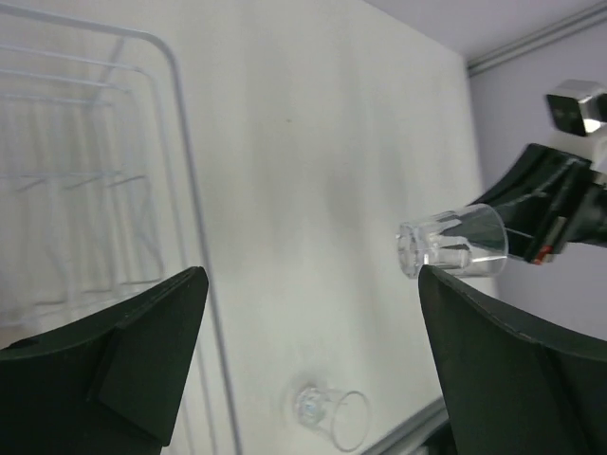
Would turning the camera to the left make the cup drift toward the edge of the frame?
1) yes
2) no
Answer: 1)
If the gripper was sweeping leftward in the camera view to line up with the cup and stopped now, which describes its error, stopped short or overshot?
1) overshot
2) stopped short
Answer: 1)
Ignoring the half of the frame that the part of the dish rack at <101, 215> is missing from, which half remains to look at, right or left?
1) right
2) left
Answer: 2)
